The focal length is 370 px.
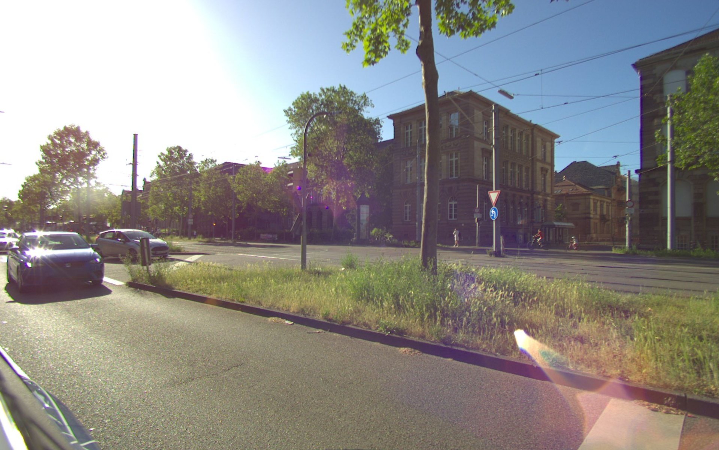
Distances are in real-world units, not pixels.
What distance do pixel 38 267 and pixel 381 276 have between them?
889 cm

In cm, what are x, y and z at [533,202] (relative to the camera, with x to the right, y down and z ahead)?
(2538, -288, 5291)

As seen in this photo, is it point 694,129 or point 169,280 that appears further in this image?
point 694,129

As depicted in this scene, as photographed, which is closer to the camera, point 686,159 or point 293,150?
point 686,159

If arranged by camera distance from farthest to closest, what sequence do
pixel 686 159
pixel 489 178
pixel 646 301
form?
pixel 489 178 → pixel 686 159 → pixel 646 301

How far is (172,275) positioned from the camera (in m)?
9.32

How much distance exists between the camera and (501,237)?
60.1 ft

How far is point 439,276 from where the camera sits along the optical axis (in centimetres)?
600

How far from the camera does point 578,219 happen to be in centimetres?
7297

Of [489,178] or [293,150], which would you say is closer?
[293,150]

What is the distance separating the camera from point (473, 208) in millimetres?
41459

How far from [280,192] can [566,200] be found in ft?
191

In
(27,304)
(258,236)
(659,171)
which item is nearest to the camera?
(27,304)

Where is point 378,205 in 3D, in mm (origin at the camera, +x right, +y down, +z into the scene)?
(3275, -2412, 50239)

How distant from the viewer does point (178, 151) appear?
162 feet

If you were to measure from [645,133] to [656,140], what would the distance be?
0.98 meters

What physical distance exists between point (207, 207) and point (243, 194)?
12.3 m

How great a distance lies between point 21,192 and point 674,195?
9127cm

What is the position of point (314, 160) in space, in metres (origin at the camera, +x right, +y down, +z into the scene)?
(-4.09, -6.36, 38.47)

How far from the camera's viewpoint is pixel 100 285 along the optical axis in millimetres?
9819

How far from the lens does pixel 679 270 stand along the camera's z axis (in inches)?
485

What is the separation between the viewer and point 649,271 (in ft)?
37.8

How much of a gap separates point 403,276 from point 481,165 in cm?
3964
